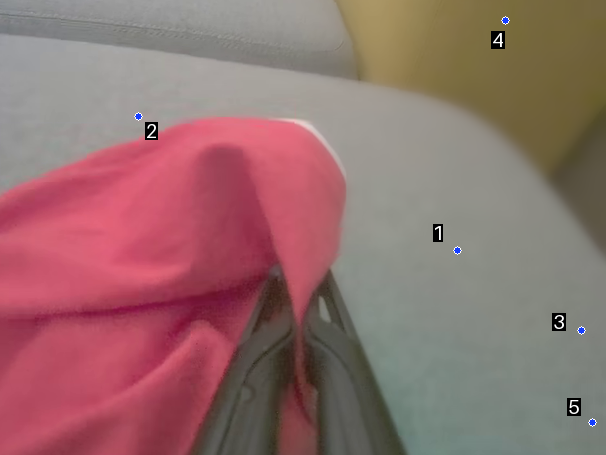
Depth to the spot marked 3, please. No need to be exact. Approx. 21 centimetres.
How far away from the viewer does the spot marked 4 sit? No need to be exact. Approx. 44 centimetres.
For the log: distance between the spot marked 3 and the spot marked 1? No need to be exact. Approx. 7 centimetres.
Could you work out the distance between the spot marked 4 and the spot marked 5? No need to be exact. Approx. 42 centimetres.
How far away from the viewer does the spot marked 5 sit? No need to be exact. Approx. 17 centimetres.
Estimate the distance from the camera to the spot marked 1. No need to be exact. Approx. 23 centimetres.
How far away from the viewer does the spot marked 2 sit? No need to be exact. Approx. 24 centimetres.
